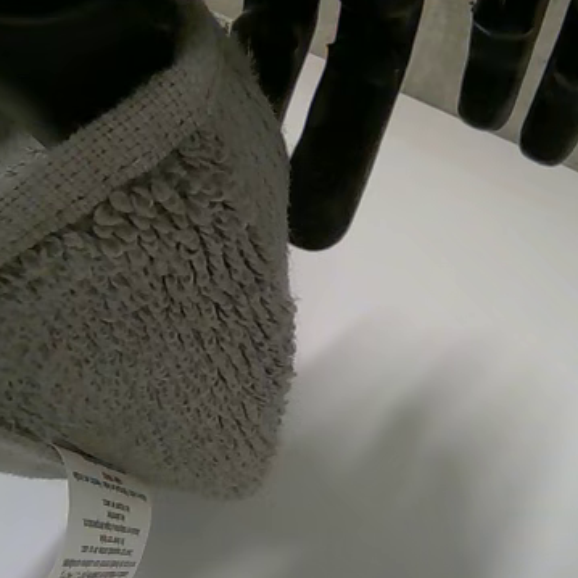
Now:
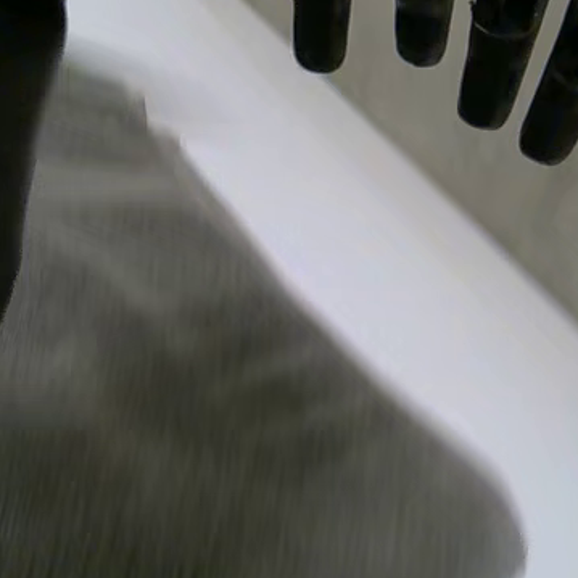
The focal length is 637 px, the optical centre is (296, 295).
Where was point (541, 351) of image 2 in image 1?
[484, 170]
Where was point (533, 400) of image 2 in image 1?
[485, 208]
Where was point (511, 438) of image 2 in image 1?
[469, 243]
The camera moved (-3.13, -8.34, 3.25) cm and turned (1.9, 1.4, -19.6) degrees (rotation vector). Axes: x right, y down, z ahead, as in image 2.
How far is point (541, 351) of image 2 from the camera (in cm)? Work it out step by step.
Match in image 1: (484, 170)
Lens distortion: small
Without the rotation = (484, 170) rotated by (-1.9, -1.4, 19.6) degrees = (494, 259)
Parallax in y = 259 − 351 = -92 px
Pixels from centre = 259 − 295 = -36 px
Depth = (focal length × move down − pixels from centre × move ahead) ÷ parallax = (637 × (-8.34) − (-36) × 3.25) ÷ (-92) = (-5312.58 − (-117)) ÷ (-92) = -5195.58 ÷ (-92) = 56.5 cm
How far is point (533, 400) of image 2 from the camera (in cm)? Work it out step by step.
Match in image 1: (485, 208)
Lens distortion: small
Without the rotation = (485, 208) rotated by (-1.9, -1.4, 19.6) degrees = (483, 295)
Parallax in y = 295 − 400 = -105 px
Pixels from centre = 295 − 295 = 0 px
Depth = (focal length × move down − pixels from centre × move ahead) ÷ parallax = (637 × (-8.34) − 0 × 3.25) ÷ (-105) = (-5312.58 − 0) ÷ (-105) = -5312.58 ÷ (-105) = 50.6 cm
